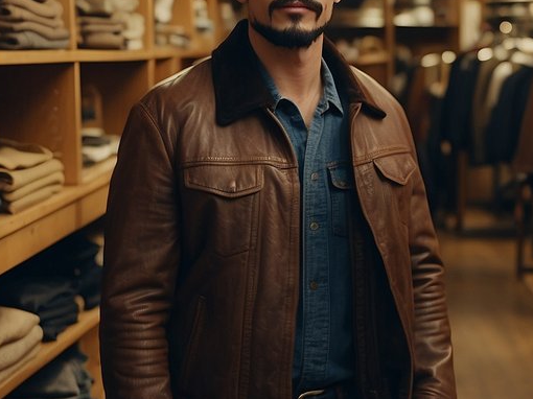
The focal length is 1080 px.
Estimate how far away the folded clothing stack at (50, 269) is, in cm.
334.2
